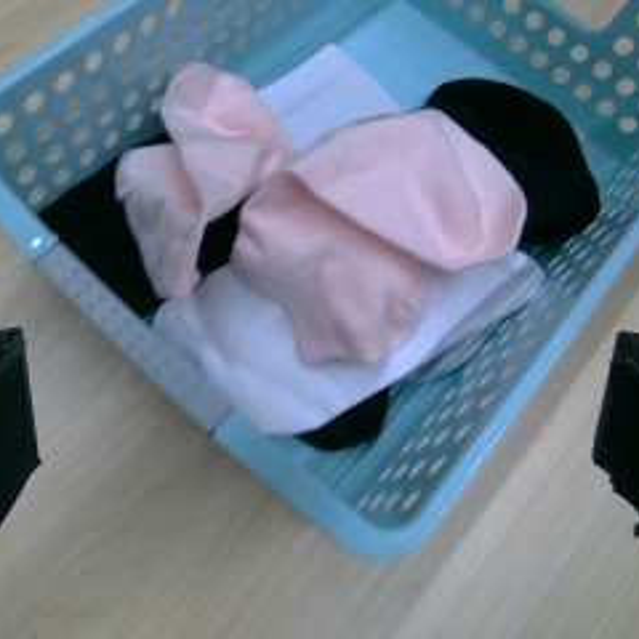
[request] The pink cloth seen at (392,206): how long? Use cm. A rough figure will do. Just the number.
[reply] 11
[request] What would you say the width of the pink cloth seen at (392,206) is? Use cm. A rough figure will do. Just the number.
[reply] 8
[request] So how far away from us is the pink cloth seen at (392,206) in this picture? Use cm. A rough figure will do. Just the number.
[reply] 23
